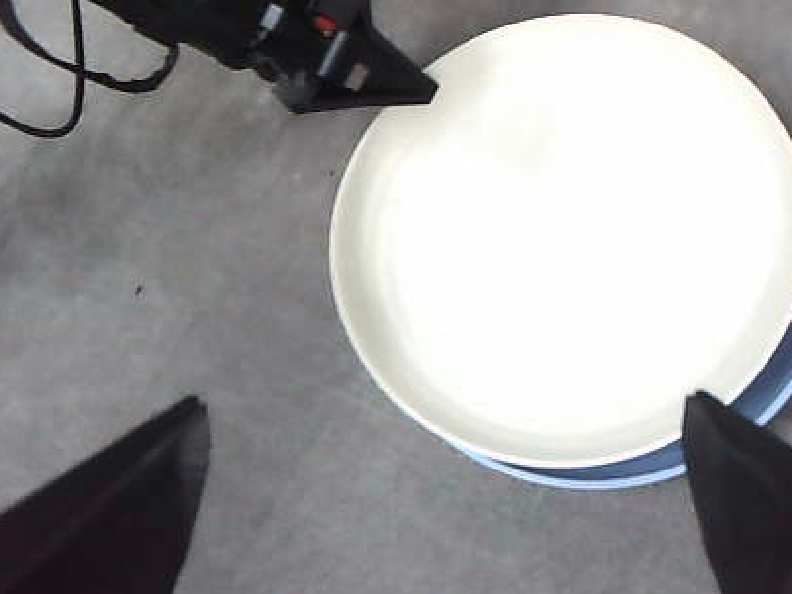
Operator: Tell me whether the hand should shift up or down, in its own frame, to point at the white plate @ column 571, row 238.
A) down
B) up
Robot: A
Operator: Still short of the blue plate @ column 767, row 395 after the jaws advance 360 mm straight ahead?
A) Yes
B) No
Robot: B
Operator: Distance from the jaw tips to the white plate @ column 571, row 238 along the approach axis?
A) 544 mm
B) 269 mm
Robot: B
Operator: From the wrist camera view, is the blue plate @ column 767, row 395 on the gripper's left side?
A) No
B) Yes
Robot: A
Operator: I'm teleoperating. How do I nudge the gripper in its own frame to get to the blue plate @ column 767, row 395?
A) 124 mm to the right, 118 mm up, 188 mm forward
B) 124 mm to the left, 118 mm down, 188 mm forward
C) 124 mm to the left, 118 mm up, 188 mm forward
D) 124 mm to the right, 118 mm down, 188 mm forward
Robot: D
